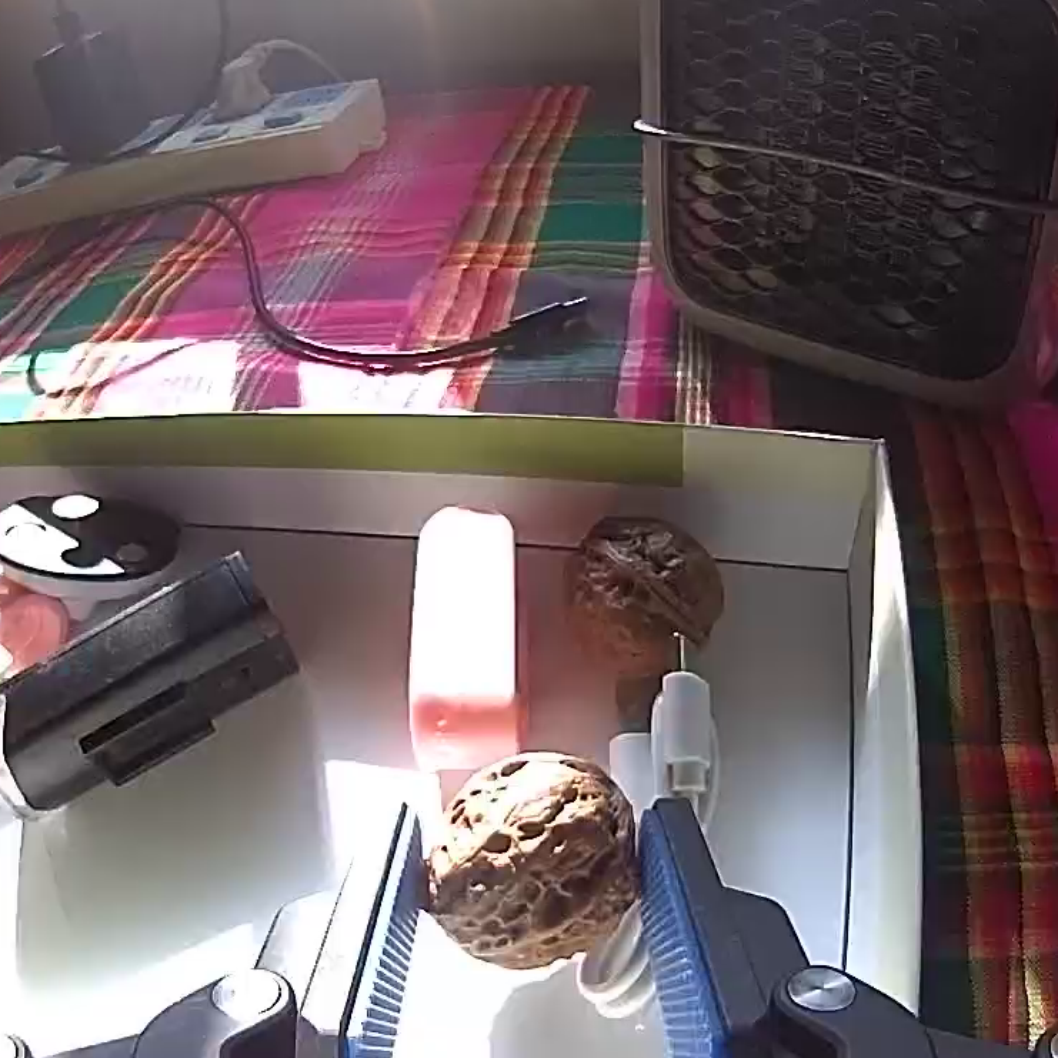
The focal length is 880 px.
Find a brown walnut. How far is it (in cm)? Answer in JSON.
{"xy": [530, 887], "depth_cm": 10.8}
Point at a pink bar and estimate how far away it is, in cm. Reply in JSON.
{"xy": [463, 630], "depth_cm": 14.9}
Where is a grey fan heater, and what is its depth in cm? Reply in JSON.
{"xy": [885, 132], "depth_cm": 16.0}
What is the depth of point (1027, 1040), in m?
0.111
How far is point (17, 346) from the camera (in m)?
0.300
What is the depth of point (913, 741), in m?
0.110
